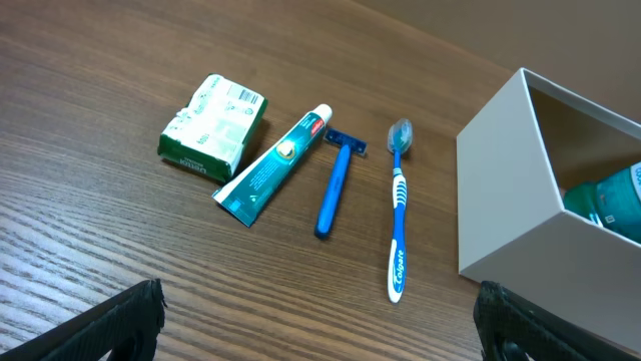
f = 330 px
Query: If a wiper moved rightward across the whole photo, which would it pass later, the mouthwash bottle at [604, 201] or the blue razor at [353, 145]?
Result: the mouthwash bottle
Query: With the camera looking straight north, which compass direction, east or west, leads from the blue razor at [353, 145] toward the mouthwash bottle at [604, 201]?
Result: east
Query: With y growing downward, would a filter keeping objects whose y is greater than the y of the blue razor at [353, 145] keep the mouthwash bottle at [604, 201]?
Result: yes
